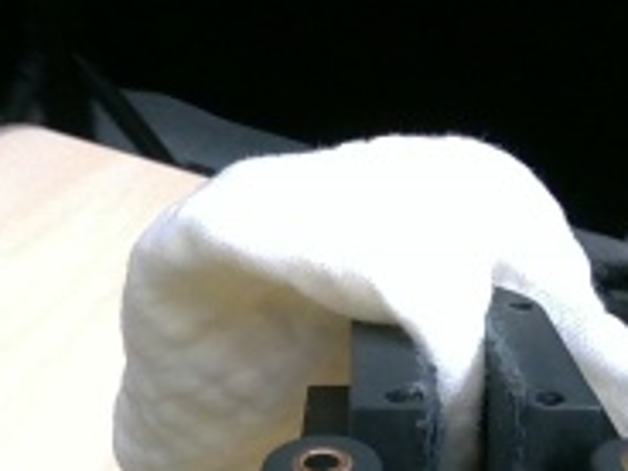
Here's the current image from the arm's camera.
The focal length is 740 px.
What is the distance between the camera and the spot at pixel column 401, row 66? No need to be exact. Around 109 cm
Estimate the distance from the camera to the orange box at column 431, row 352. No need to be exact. This image doesn't seem to have an orange box in it.
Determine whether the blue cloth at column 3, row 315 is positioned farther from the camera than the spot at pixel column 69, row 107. No blue cloth in view, so I can't say.
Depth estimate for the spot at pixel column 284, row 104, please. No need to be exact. Around 123 cm
